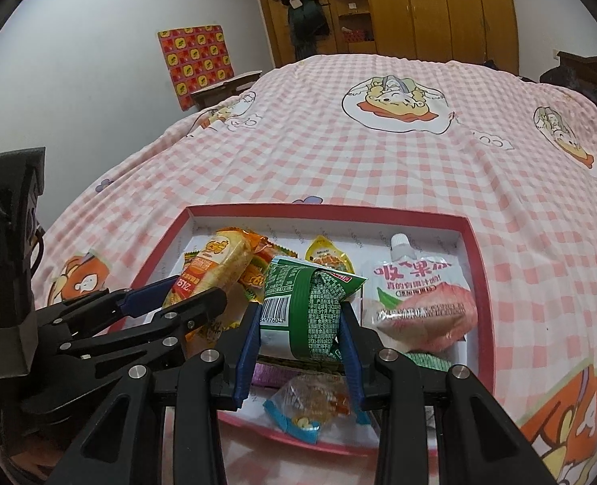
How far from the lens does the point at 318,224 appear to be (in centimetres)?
22.3

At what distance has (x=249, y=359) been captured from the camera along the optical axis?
8.4cm

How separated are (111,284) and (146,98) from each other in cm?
186.6

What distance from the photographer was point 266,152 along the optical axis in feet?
1.28

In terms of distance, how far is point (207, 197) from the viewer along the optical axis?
32.5 cm

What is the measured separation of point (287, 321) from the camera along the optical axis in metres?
0.10

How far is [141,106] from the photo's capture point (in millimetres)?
1345

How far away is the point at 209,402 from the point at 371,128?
476mm

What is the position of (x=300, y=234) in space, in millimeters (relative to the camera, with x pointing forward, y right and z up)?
(231, 2, 7)

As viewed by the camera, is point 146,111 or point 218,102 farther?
point 218,102

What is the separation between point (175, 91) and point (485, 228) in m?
2.22

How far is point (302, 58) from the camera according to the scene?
8.571 feet

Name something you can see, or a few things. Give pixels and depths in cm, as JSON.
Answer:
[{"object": "green packet", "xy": [306, 303], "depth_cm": 10.4}]

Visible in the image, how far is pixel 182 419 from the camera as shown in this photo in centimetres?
4.6

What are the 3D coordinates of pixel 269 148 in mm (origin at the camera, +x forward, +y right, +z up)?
(399, -49, 160)

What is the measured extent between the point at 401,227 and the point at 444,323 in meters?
0.10

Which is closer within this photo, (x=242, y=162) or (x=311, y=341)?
(x=311, y=341)

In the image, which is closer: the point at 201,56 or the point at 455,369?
the point at 455,369
